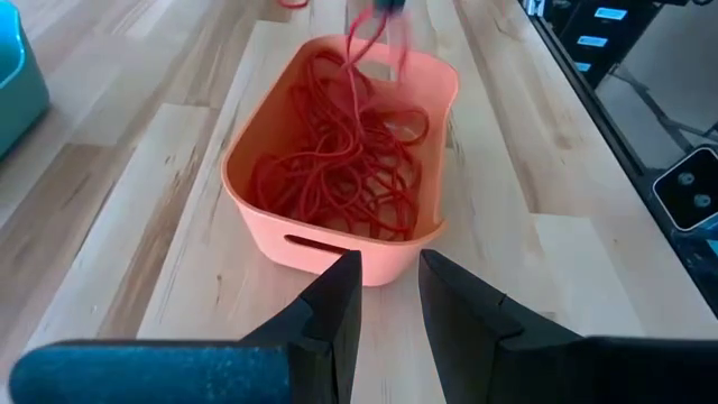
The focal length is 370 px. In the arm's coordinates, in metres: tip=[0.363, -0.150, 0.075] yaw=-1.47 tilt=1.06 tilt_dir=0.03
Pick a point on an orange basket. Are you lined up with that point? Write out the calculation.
Orange basket: pixel (303, 246)
Going straight down, the gripper lands at: (360, 359)
Gap right in the image ≈ -0.031 m
Gap up in the image ≈ 0.038 m
Image right, in the arm's axes = (cos(yaw), sin(yaw)) = (cos(-1.47), sin(-1.47)) = (0.101, -0.995)
Image up, in the arm's axes = (-sin(yaw), cos(yaw)) = (0.995, 0.101)
Move = gap right × image right + gap up × image up = -0.031 × (0.101, -0.995) + 0.038 × (0.995, 0.101) = (0.035, 0.035) m
Target = tip + move = (0.363, -0.150) + (0.035, 0.035) = (0.398, -0.115) m
Length of the move = √(0.035² + 0.035²) = 0.049 m
Lined up (within 0.02 m)? 0.049 ≥ 0.02, so no
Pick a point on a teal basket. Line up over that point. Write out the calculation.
Teal basket: pixel (24, 89)
Going straight down, the gripper lands at: (360, 359)
Gap right in the image ≈ -0.211 m
Gap up in the image ≈ 0.140 m
Image right, in the arm's axes = (cos(yaw), sin(yaw)) = (cos(-1.47), sin(-1.47)) = (0.101, -0.995)
Image up, in the arm's axes = (-sin(yaw), cos(yaw)) = (0.995, 0.101)
Move = gap right × image right + gap up × image up = -0.211 × (0.101, -0.995) + 0.140 × (0.995, 0.101) = (0.118, 0.224) m
Target = tip + move = (0.363, -0.150) + (0.118, 0.224) = (0.481, 0.074) m
Length of the move = √(0.118² + 0.224²) = 0.253 m
Already lined up (within 0.02 m)? 0.253 ≥ 0.02, so no
